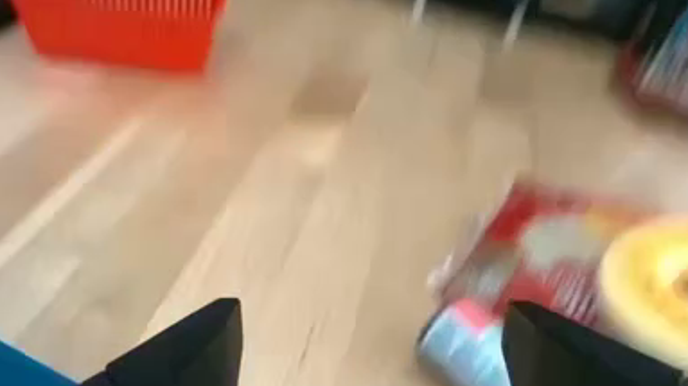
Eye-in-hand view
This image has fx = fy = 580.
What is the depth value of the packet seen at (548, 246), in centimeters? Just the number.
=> 33.0
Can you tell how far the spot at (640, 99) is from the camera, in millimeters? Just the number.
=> 552
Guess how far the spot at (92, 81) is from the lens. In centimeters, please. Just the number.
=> 42.6
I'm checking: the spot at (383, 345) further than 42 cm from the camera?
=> no
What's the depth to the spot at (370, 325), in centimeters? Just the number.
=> 29.4
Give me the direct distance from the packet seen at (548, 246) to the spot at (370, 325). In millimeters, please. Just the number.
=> 113
